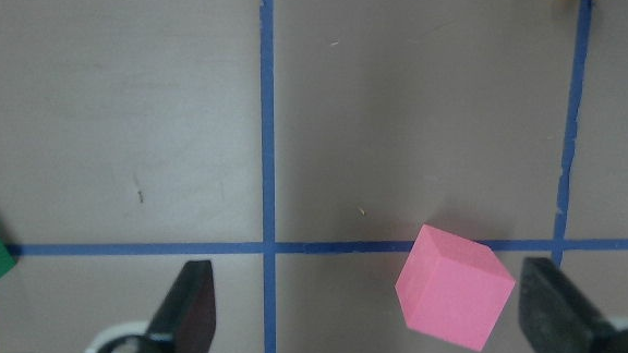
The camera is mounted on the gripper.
Q1. Is the pink foam cube at (455, 285) too wide for the robot's fingers, which open to 3.4cm? (yes/no)
A1. yes

Q2. With the gripper camera fixed, should the pink foam cube at (455, 285) be shifted right or left to centre it horizontally?
A2. left

